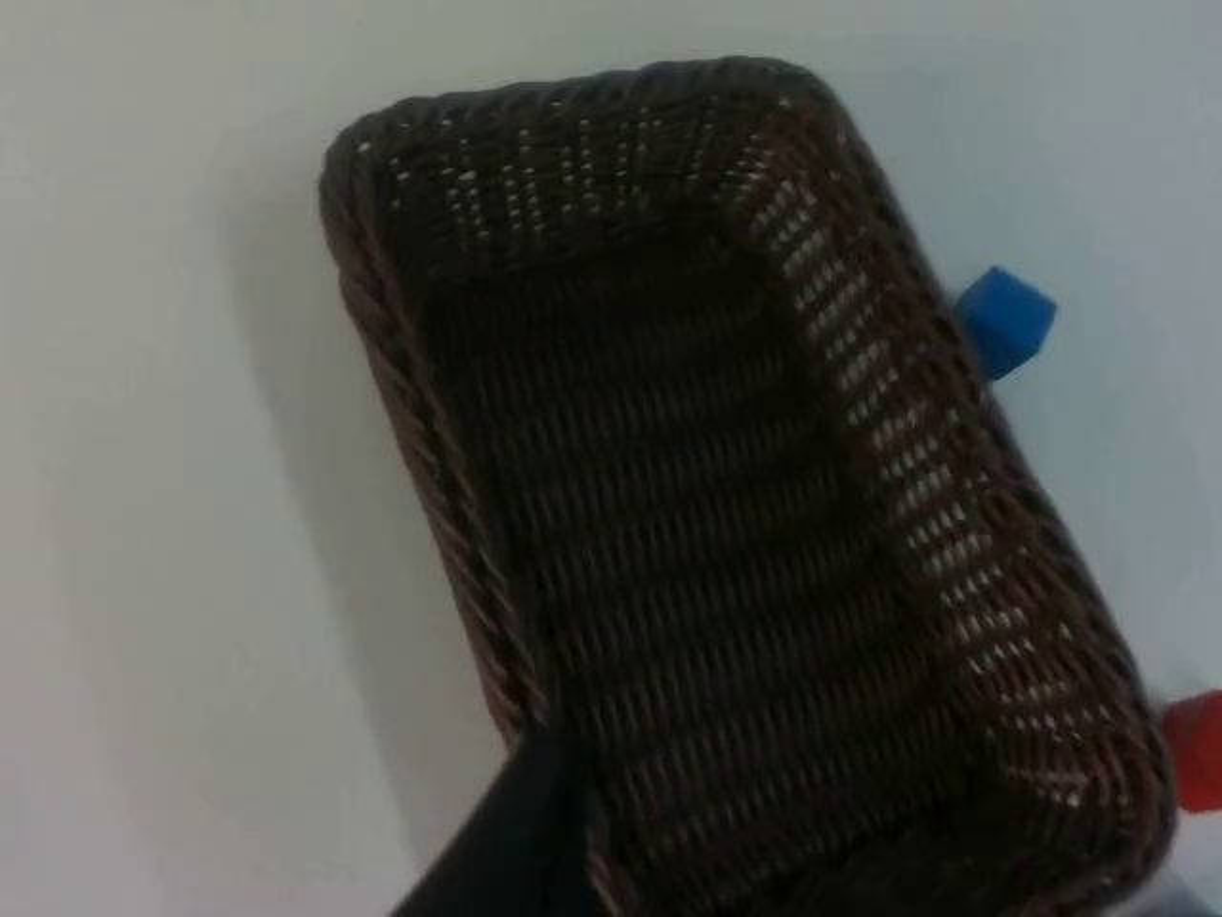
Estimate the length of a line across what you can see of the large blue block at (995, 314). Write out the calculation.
Real size ≈ 3.7 cm
Edges: (969, 288), (1034, 353)
Apparent size = √((1034 − 969)² + (353 − 288)²) = 92 px
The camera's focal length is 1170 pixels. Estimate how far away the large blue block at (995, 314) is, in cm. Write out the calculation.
Depth = focal length × real size ÷ apparent size = 1170 × 3.7 ÷ 92 = 47.1 cm
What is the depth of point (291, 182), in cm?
42.6
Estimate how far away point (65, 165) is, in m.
0.406
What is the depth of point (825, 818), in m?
0.383
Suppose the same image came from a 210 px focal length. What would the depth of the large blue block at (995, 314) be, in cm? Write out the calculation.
Depth = focal length × real size ÷ apparent size = 210 × 3.7 ÷ 92 = 8.4 cm
